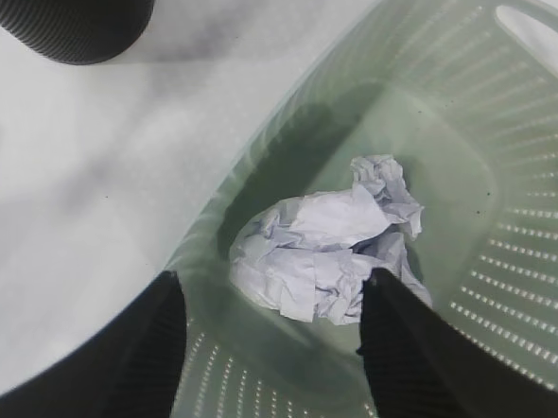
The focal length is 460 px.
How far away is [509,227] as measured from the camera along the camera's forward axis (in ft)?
0.87

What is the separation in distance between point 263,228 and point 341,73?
95 mm

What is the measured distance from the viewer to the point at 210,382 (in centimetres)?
22.5

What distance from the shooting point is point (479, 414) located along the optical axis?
6.3 cm

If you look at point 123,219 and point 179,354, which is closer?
point 179,354

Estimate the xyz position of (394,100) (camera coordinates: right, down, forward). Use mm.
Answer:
(67, -63, 269)

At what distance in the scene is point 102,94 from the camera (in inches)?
9.84

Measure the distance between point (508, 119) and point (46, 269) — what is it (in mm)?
256

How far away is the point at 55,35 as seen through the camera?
0.660 ft

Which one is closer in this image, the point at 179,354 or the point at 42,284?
the point at 179,354

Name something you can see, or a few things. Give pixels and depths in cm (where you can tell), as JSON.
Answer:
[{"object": "basket", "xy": [254, 165]}, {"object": "waste paper", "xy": [321, 241], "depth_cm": 22.6}]

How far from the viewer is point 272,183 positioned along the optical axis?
258 millimetres

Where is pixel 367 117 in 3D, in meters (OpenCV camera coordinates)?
(0.051, -0.053, 0.268)

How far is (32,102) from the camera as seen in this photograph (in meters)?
0.25

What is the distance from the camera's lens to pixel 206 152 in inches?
10.15

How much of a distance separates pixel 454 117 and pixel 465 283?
0.311 feet

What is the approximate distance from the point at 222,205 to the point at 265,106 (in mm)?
63

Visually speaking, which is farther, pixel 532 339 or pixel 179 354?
pixel 532 339
